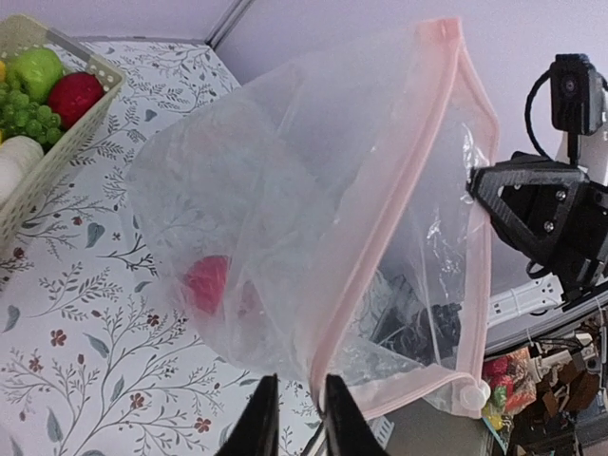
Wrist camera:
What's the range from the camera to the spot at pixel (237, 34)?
approximately 69.3 centimeters
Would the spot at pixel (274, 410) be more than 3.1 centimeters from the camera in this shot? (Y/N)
Y
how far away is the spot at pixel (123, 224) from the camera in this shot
approximately 33.8 centimeters
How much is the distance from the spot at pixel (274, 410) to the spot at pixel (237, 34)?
approximately 81.8 centimeters
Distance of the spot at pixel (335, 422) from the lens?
approximately 6.8 centimeters
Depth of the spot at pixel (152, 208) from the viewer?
approximately 36.0 centimeters
